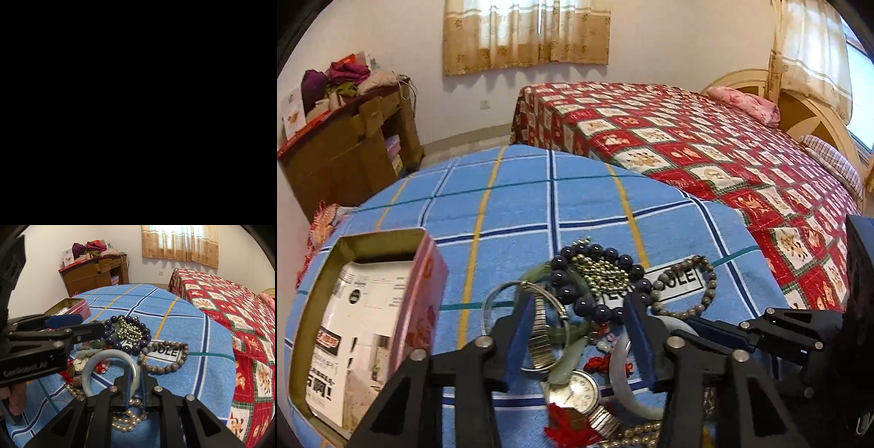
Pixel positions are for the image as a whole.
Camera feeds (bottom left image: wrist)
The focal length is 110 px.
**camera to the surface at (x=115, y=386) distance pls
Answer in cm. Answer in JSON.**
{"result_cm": 8.1}

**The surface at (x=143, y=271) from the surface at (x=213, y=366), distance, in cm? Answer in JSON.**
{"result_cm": 225.7}

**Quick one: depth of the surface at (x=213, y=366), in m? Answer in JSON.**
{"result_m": 0.097}

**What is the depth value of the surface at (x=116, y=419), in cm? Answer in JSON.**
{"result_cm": 8.7}

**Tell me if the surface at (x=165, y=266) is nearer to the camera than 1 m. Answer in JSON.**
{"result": false}

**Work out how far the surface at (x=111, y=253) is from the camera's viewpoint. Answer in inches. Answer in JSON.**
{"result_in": 42.9}

